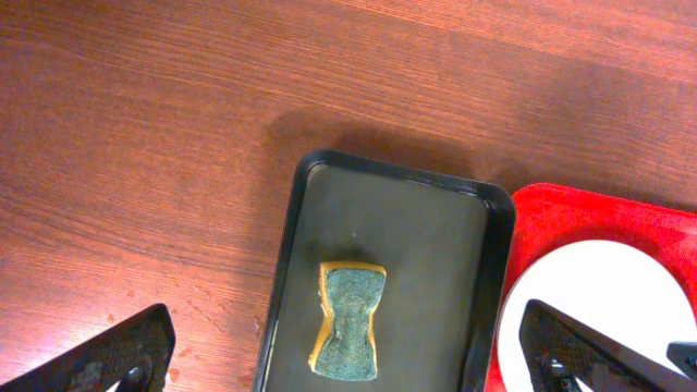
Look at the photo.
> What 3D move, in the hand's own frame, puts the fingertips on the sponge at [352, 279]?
3 mm right, then 121 mm down, then 166 mm forward
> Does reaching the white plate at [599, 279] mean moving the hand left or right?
right
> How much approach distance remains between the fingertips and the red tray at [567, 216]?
229 mm
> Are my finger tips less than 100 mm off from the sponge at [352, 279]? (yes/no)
no
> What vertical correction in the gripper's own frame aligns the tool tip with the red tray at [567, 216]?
95 mm down
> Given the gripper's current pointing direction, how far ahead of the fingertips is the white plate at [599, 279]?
199 mm
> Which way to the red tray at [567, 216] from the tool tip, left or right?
right
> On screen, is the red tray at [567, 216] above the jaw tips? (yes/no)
yes
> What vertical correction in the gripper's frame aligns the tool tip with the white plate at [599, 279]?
148 mm down
